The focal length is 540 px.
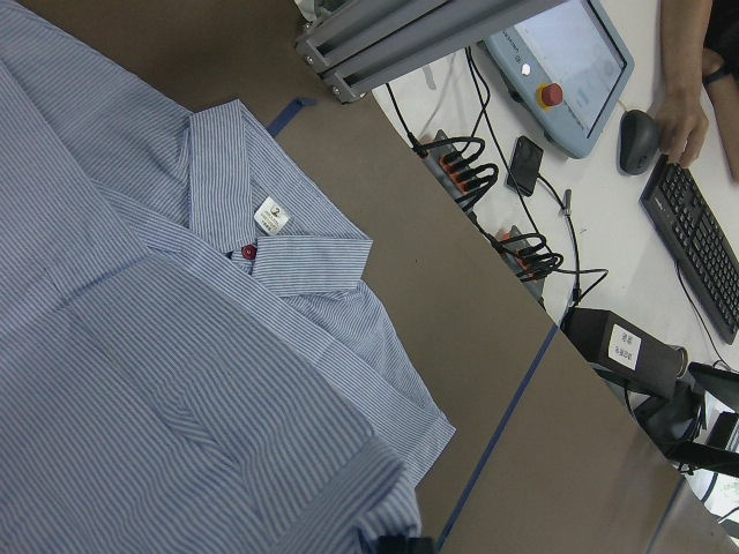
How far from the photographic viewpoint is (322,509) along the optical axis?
0.660ft

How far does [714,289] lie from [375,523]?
1.12m

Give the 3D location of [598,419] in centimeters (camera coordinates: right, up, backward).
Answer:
(30.4, -18.5, -71.3)

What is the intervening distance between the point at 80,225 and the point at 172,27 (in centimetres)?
16.3

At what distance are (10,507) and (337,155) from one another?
0.34 m

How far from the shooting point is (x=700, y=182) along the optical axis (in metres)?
1.06

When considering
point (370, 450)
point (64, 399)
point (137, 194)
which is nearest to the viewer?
point (370, 450)

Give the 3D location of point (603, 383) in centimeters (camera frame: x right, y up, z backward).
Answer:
(31.2, -13.8, -71.7)

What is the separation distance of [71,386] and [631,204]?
0.90 m

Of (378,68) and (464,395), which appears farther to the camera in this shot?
(464,395)

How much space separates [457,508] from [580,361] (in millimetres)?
250

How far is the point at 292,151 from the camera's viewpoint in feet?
1.49

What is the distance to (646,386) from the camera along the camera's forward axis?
0.85 m

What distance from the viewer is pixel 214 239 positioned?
41.4cm

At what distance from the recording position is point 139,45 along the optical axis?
1.256ft

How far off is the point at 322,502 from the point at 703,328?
1.11 metres

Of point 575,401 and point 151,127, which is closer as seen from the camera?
point 151,127

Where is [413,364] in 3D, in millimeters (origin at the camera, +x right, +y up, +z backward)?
(44, -84, -534)

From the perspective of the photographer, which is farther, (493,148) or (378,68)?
(493,148)

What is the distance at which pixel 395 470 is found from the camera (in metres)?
0.19

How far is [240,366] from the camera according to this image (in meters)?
0.27

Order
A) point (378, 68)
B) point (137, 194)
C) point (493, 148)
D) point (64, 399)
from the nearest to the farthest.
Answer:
point (64, 399), point (137, 194), point (378, 68), point (493, 148)

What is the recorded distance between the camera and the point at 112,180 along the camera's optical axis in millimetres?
375
